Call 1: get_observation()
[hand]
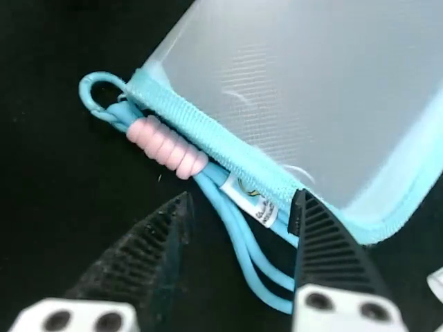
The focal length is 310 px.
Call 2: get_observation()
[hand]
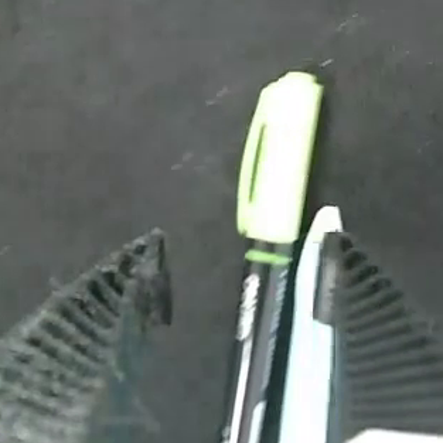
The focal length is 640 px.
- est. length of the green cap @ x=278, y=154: 0.044 m
